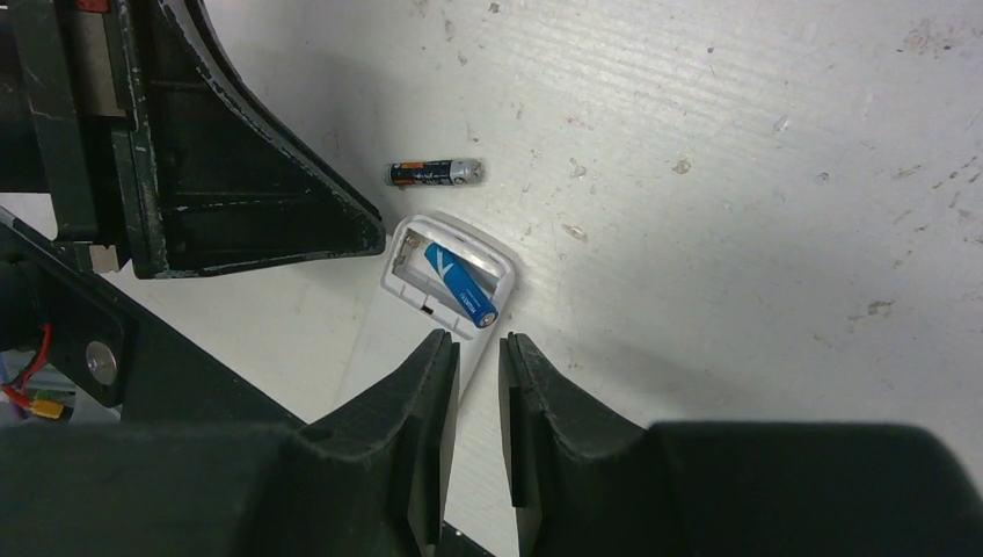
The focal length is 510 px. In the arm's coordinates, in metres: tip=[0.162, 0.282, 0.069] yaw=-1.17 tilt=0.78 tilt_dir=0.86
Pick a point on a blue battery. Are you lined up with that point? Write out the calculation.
Blue battery: at (479, 308)
Going straight down, the gripper lands at: (543, 295)
Gap right in the picture ≈ -0.019 m
Gap up in the picture ≈ -0.002 m
Picture right, in the arm's axes = (cos(yaw), sin(yaw)) = (cos(-1.17), sin(-1.17)) = (0.390, -0.921)
Picture up, in the arm's axes = (-sin(yaw), cos(yaw)) = (0.921, 0.390)
Move = gap right × picture right + gap up × picture up = -0.019 × (0.390, -0.921) + (-0.002) × (0.921, 0.390) = (-0.009, 0.017) m
New position = tip + move = (0.162, 0.282) + (-0.009, 0.017) = (0.153, 0.299) m
Distance to move = √((-0.009)² + 0.017²) = 0.019 m
Lined up (within 0.02 m)? 0.019 < 0.02, so yes
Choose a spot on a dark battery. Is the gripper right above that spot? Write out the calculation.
Dark battery: at (435, 173)
Going straight down, the gripper lands at: (543, 295)
Gap right in the picture ≈ -0.044 m
Gap up in the picture ≈ 0.049 m
Picture right, in the arm's axes = (cos(yaw), sin(yaw)) = (cos(-1.17), sin(-1.17)) = (0.390, -0.921)
Picture up, in the arm's axes = (-sin(yaw), cos(yaw)) = (0.921, 0.390)
Move = gap right × picture right + gap up × picture up = -0.044 × (0.390, -0.921) + 0.049 × (0.921, 0.390) = (0.028, 0.060) m
New position = tip + move = (0.162, 0.282) + (0.028, 0.060) = (0.190, 0.342) m
Distance to move = √(0.028² + 0.060²) = 0.066 m
Lined up (within 0.02 m)? 0.066 ≥ 0.02, so no
